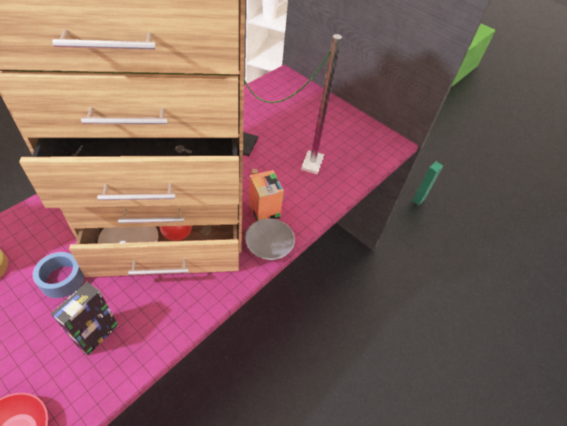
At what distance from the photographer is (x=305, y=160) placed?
1.34 metres

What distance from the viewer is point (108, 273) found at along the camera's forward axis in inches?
40.48

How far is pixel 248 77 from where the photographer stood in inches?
75.57

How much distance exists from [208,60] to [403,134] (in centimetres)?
98.7

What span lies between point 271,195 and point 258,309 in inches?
30.31

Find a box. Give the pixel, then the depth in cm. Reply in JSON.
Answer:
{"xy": [265, 195], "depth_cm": 110.2}

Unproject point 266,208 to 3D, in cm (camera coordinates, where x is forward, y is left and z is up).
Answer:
(114.6, 4.8, 1.3)

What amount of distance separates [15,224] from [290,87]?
103.1 cm

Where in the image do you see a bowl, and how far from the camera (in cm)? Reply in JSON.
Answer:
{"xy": [270, 238], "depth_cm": 115.5}

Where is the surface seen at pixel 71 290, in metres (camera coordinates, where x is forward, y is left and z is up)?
(0.999, 0.509, -0.186)

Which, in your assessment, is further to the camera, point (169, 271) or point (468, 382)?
point (468, 382)

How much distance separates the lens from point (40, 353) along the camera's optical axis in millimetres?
917

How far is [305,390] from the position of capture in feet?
5.09

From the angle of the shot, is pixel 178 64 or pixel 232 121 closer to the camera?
pixel 178 64

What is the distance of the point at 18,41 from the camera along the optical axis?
1.988ft

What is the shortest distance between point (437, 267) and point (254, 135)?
1107 millimetres

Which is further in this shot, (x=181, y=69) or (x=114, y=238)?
(x=114, y=238)

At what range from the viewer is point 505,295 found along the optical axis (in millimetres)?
1881

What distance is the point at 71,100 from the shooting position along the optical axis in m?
0.69
